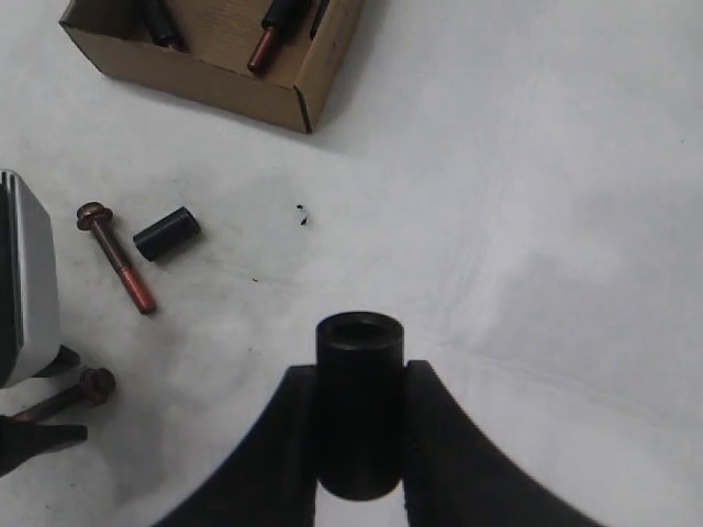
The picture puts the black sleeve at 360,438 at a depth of 10.2 cm.
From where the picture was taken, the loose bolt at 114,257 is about 31.1 cm away.
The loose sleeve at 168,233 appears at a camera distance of 31.2 cm.
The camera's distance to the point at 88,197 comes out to 33.3 cm.
